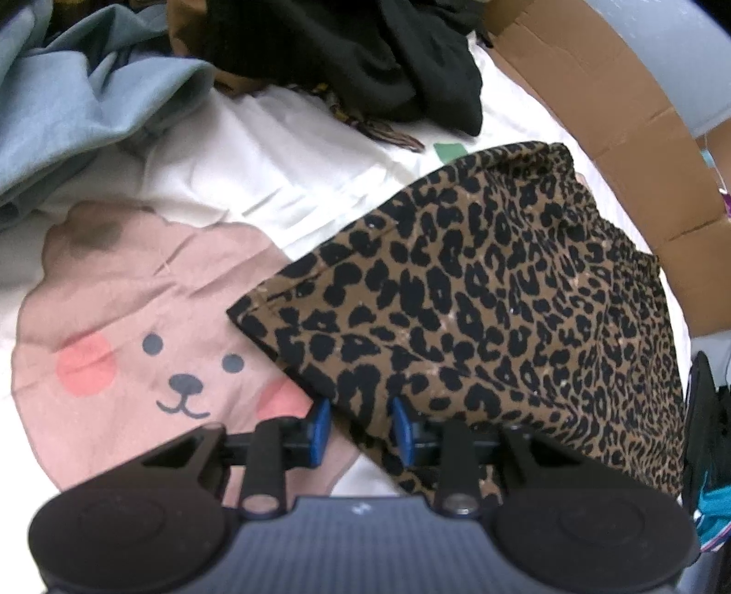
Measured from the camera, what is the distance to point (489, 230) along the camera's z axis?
243 millimetres

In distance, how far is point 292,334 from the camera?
0.16 meters

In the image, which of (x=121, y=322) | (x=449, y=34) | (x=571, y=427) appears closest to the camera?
(x=121, y=322)

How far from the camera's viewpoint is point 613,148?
45.0 cm

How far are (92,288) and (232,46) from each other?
0.17 metres

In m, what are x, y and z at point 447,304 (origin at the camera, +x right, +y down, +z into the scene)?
(0.052, 0.004, 0.215)

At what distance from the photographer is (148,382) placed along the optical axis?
0.14 m

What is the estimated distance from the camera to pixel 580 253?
306 mm

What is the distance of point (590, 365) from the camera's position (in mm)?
253

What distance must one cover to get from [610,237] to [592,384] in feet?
0.61

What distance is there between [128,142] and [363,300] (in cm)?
17.6

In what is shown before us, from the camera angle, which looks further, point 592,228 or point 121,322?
point 592,228

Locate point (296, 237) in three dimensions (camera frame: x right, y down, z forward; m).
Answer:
(-0.039, -0.034, 0.190)

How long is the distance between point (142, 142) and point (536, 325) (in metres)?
0.30

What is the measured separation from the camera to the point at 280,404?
16.3 cm

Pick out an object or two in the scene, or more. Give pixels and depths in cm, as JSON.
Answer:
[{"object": "leopard-print garment", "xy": [494, 312], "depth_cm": 22.7}, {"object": "white sheet", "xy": [282, 183], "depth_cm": 18.9}]

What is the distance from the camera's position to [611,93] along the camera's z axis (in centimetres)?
40.4

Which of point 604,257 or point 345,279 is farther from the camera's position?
point 604,257
